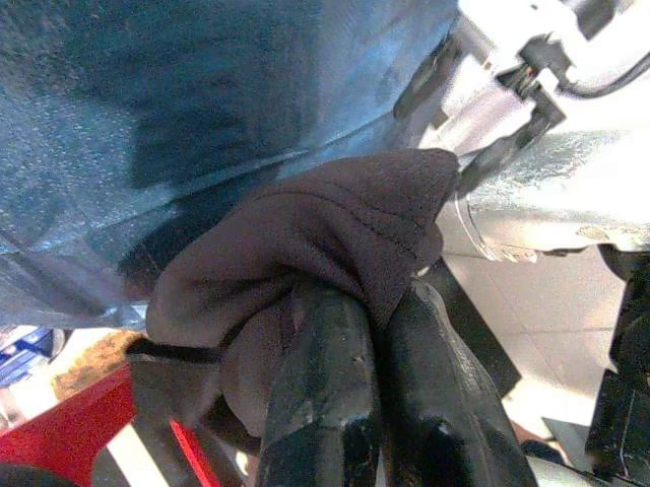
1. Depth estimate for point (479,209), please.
~12.3 inches
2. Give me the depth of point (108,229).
~11.1 inches
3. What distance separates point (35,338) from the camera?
~24.9 inches
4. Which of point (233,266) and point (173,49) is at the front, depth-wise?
point (233,266)
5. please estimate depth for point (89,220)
~10.4 inches
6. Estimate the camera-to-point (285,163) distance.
~13.4 inches
